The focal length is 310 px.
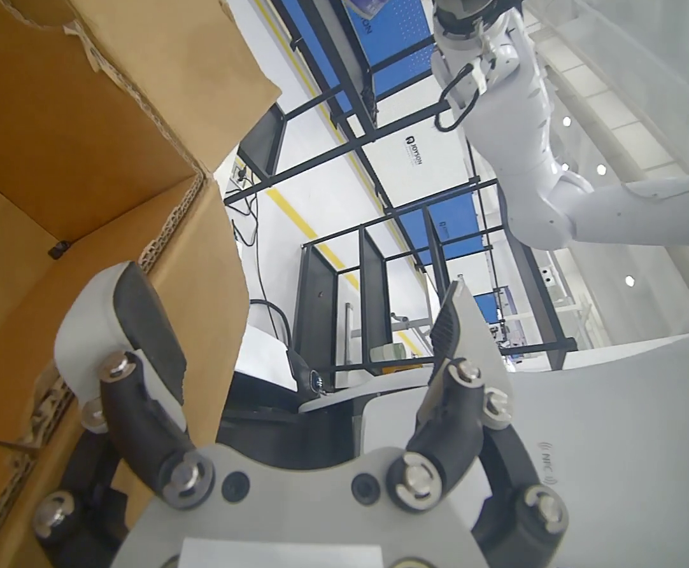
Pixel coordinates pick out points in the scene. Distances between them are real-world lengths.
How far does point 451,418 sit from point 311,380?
89.4 cm

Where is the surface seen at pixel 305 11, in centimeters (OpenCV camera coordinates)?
(-6.9, -51.7, 53.5)

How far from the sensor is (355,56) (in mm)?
881

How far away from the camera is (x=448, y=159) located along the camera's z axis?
3.45 metres

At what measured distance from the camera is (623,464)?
0.29 metres

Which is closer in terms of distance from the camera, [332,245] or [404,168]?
[332,245]

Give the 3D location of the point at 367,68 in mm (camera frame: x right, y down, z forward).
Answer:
(76, -671, 925)

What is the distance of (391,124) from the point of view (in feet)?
2.46

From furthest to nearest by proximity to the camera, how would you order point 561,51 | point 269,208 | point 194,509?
point 561,51 > point 269,208 > point 194,509

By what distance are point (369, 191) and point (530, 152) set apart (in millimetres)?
3170

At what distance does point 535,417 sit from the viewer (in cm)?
34.8

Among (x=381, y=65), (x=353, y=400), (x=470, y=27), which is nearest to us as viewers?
(x=470, y=27)

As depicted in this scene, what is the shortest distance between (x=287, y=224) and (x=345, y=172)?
1.44 meters

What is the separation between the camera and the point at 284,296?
1581 millimetres

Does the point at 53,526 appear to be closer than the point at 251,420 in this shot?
Yes

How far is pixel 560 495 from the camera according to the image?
0.30 m

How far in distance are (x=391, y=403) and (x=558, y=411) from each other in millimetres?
197

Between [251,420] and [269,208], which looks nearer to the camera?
[251,420]

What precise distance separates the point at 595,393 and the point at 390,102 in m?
3.24

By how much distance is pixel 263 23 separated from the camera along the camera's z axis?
82.63 inches

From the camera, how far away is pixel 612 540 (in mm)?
279

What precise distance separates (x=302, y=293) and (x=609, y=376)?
4.666 feet

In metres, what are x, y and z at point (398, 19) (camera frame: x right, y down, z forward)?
(0.426, -2.026, 2.250)
